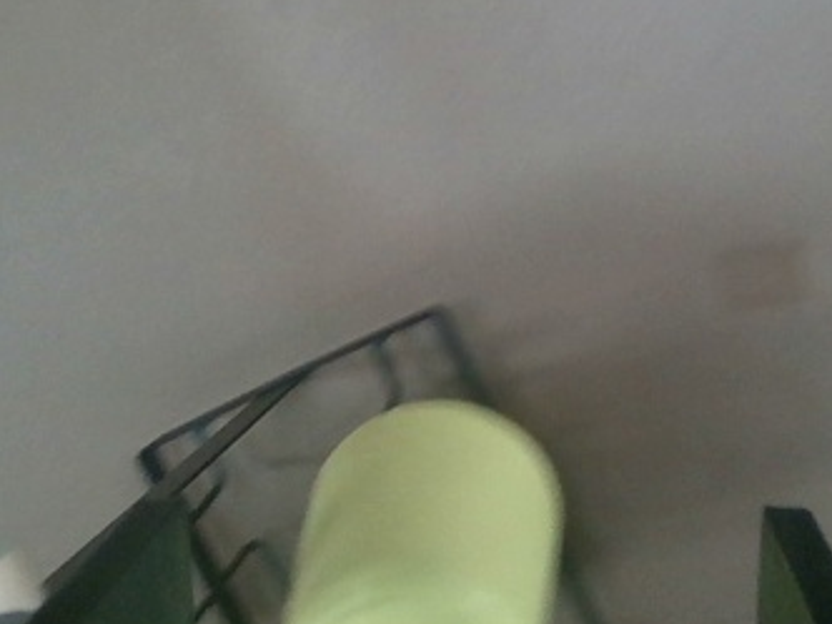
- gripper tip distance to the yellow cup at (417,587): 2.2 inches
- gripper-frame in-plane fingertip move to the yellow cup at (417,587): left by 0.7 inches, down by 1.3 inches
